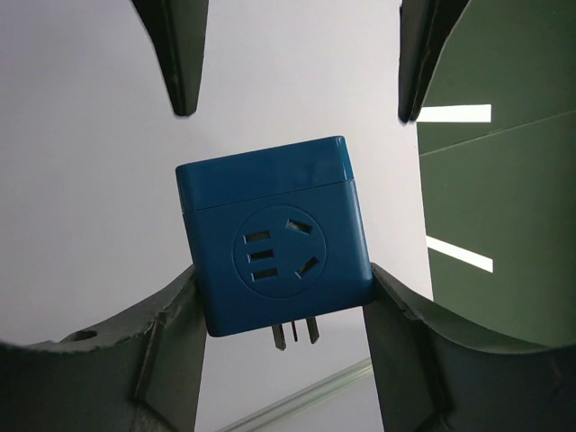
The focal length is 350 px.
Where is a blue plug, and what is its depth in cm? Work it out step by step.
Position in the image: (273, 220)
Edges: (195, 263), (363, 232)
Apparent span = sqrt((363 - 195)^2 + (263 - 232)^2) = 171 px
True span: about 5.5 cm
Distance = focal length * true span / apparent span = 350 * 5.5 / 171 = 11.3 cm
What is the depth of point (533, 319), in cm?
225.4
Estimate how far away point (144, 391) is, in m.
0.08
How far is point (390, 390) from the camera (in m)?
0.10
